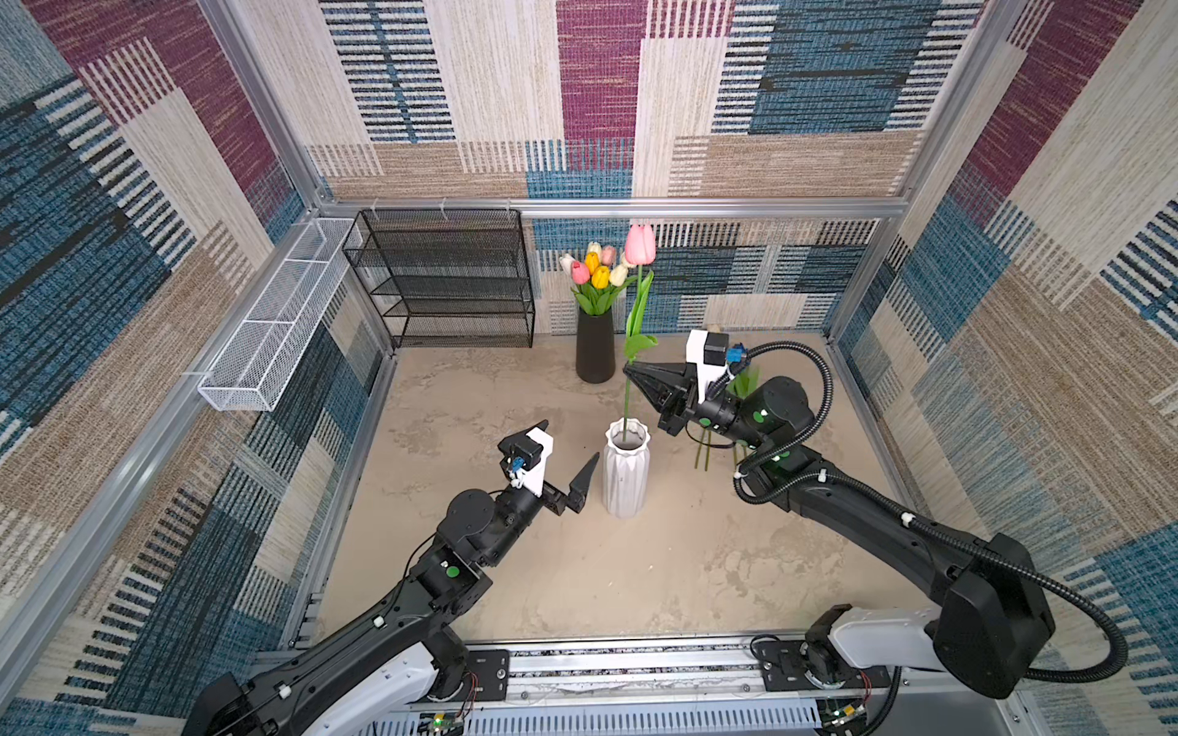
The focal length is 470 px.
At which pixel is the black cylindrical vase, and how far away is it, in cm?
(595, 354), 112.4 cm
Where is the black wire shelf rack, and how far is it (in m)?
(439, 278), 1.131 m
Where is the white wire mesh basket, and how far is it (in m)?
(318, 264), 0.892 m
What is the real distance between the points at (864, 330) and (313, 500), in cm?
130.8
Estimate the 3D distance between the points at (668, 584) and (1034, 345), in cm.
69.2
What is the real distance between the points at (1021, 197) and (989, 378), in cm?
29.0
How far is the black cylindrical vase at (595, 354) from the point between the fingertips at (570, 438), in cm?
44.9
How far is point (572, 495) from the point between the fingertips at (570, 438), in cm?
9.5
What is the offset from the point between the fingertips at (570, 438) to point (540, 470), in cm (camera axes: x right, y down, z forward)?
-3.3, 2.9, -10.6
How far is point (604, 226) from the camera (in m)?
1.039
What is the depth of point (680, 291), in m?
1.182
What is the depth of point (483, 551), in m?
0.573
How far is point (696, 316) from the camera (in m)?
1.251
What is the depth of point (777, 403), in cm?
54.3
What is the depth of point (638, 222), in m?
1.031
